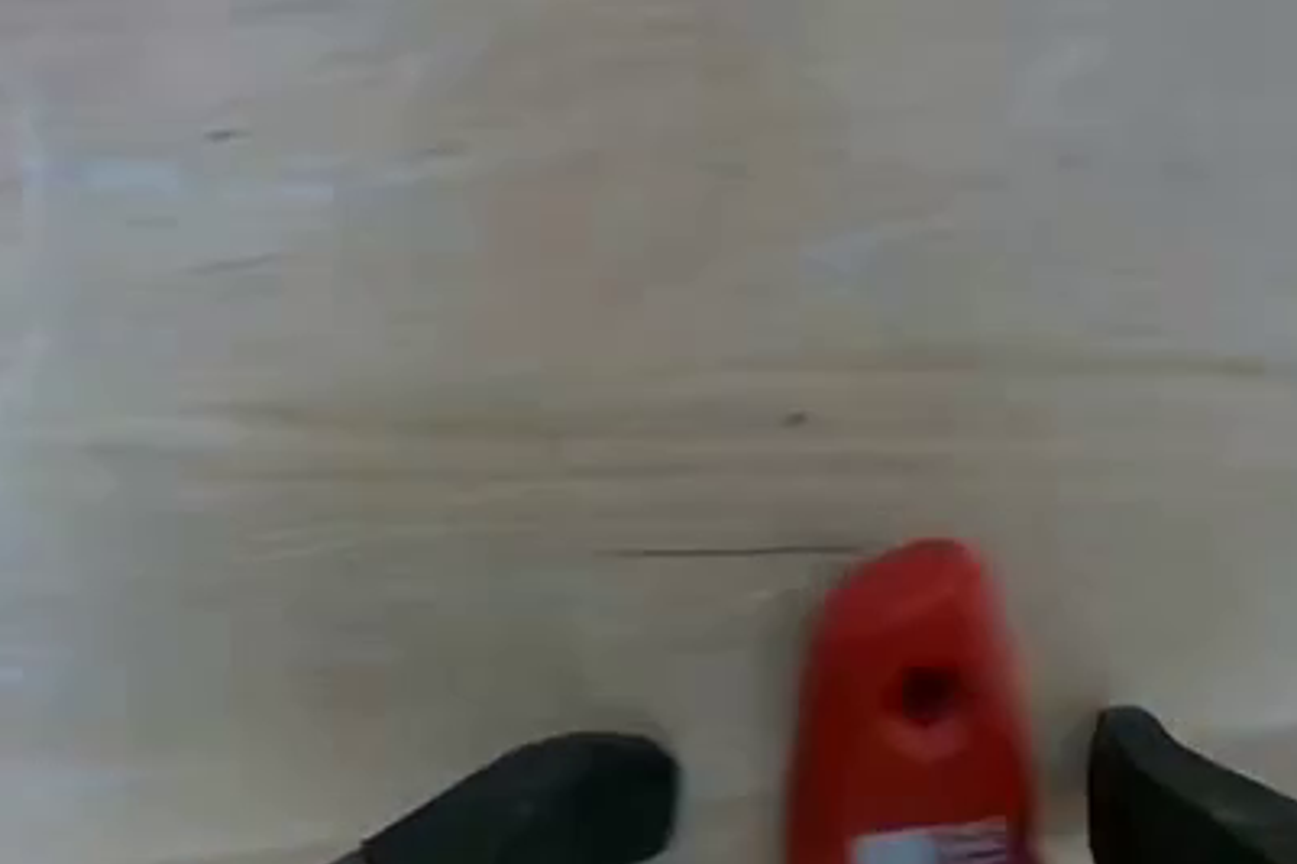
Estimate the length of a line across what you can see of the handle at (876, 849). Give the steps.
Physical size ≈ 2.4 cm
Edges: (787, 849), (1033, 849)
Apparent size = 1033 − 787 = 246 px
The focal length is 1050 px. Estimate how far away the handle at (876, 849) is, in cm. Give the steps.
Depth = focal length × physical size ÷ apparent size = 1050 × 2.4 ÷ 246 = 10.2 cm
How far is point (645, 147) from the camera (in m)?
0.08
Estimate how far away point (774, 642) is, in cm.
10.2
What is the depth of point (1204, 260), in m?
0.09
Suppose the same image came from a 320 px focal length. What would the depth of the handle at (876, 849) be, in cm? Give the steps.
Depth = focal length × physical size ÷ apparent size = 320 × 2.4 ÷ 246 = 3.1 cm
